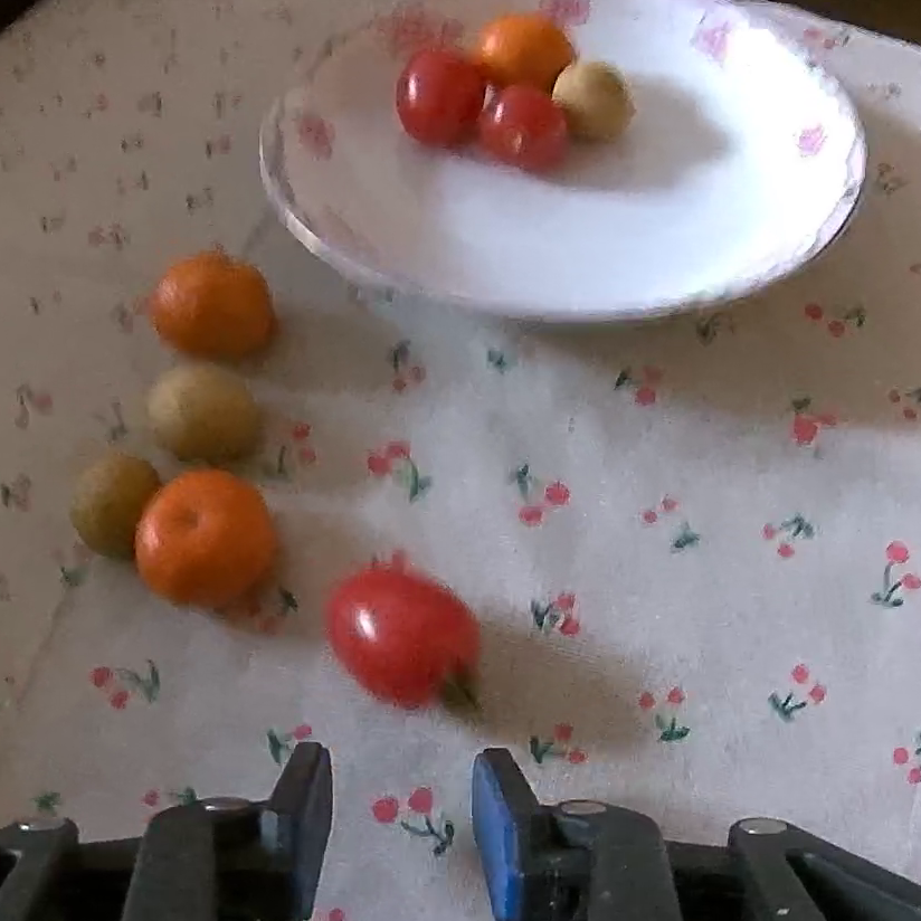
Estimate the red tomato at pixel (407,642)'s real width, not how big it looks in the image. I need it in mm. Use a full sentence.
To grasp the red tomato at pixel (407,642), the gripper must open about 34 millimeters.
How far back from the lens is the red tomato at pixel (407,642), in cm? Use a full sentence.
The range from the camera to the red tomato at pixel (407,642) is 17.4 centimeters.
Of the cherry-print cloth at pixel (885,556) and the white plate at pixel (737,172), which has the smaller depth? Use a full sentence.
Measured from the camera, the closer of the cherry-print cloth at pixel (885,556) and the white plate at pixel (737,172) is the cherry-print cloth.
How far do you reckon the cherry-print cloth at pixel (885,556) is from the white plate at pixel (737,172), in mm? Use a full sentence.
From the cherry-print cloth at pixel (885,556) to the white plate at pixel (737,172) it is 134 millimeters.
